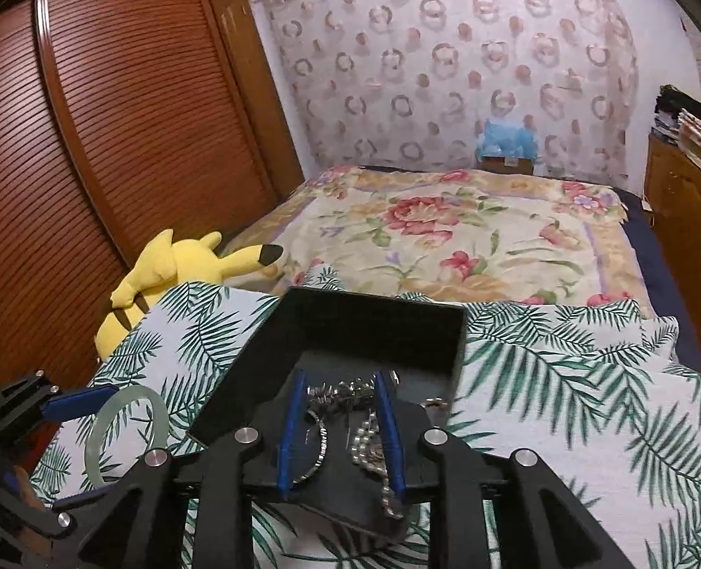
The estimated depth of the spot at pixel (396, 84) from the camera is 1573 mm.
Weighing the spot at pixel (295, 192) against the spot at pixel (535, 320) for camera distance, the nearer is the spot at pixel (535, 320).
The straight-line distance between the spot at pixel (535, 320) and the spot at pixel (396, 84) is 1700 mm.
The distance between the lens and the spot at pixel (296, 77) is 1769 mm.
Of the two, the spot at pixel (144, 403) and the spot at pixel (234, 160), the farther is the spot at pixel (234, 160).
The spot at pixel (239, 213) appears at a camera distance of 1162 mm.
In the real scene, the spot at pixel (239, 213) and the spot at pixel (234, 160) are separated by 227 mm, point to point.
